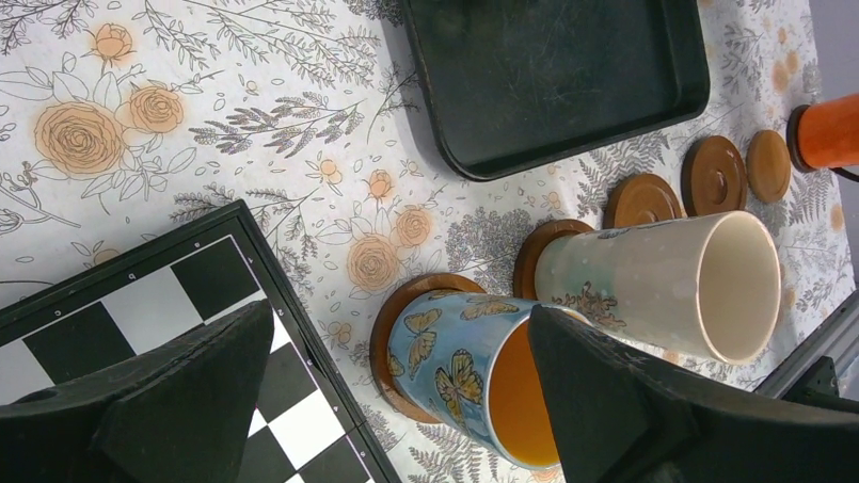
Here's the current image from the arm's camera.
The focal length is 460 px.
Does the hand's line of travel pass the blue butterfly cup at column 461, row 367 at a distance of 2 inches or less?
no
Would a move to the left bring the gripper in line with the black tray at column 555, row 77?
no
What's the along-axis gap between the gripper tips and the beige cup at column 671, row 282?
about 3.1 inches
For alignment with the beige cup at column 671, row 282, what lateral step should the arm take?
right 6.1 inches
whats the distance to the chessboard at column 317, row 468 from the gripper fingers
about 7.0 inches
